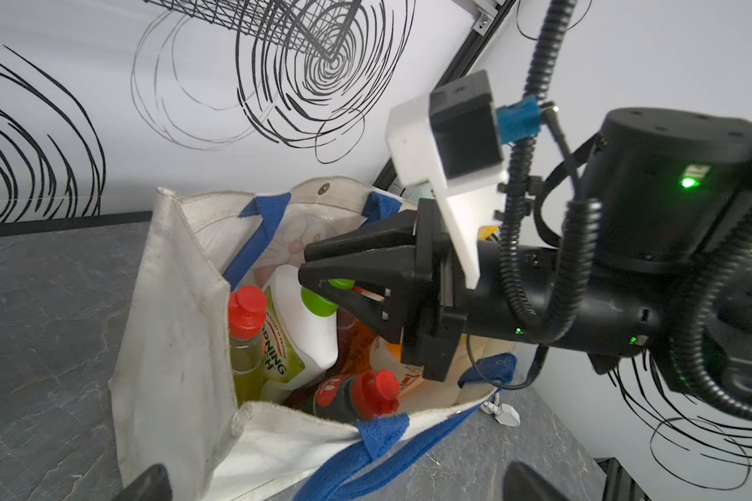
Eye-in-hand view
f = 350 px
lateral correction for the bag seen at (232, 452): left
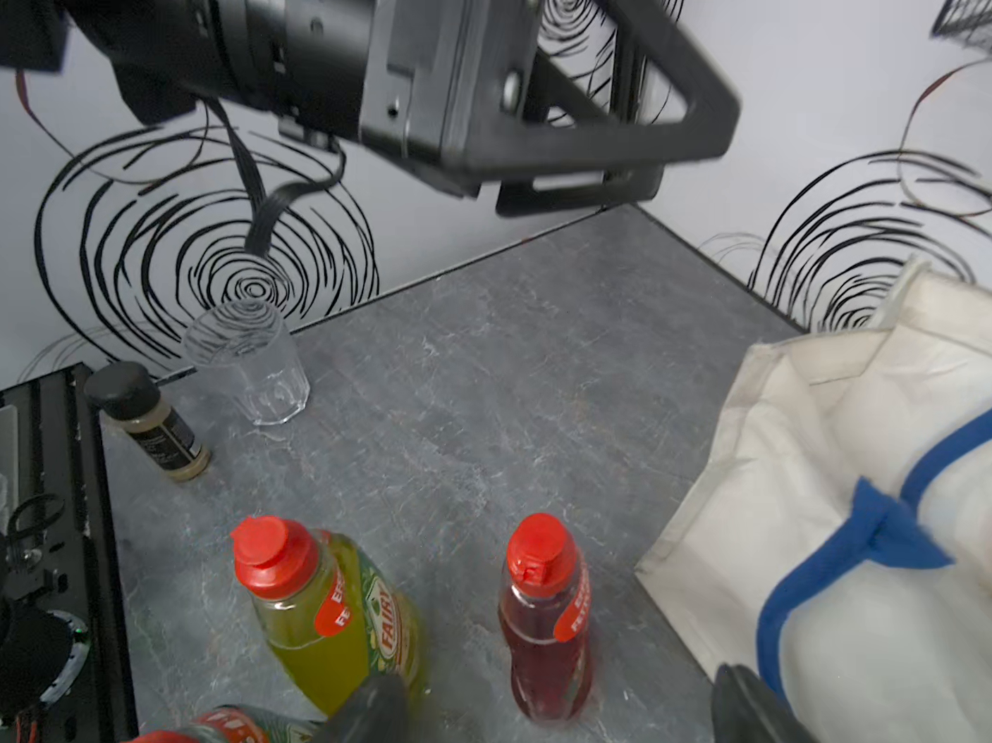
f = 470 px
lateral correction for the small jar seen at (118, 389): left
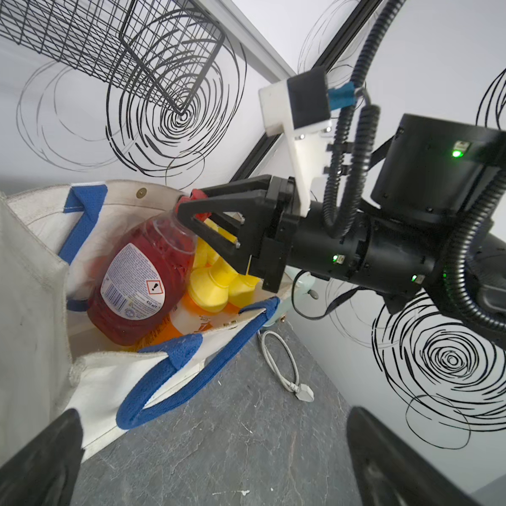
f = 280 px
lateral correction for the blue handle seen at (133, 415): left
